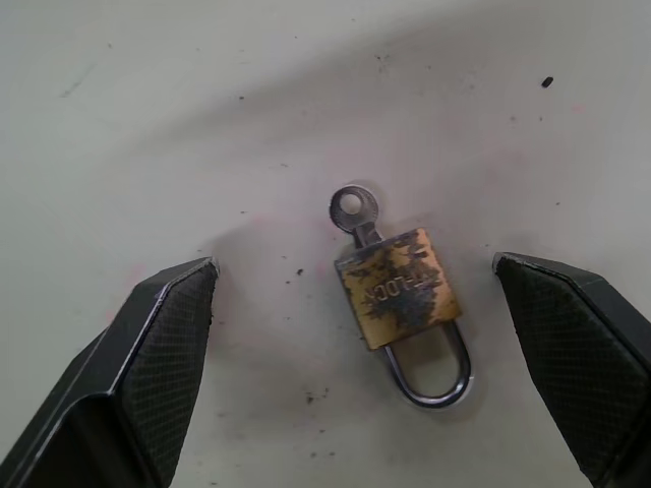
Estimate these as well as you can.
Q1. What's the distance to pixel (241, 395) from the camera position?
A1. I'd say 9.9 cm.

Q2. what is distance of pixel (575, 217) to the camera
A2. Roughly 10.4 cm.

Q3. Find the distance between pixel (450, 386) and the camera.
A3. Somewhere near 9.6 cm.

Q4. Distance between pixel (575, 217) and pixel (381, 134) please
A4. It comes to 5.5 cm.

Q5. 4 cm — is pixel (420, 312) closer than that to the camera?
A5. Nope

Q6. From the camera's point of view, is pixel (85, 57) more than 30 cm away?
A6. Nope

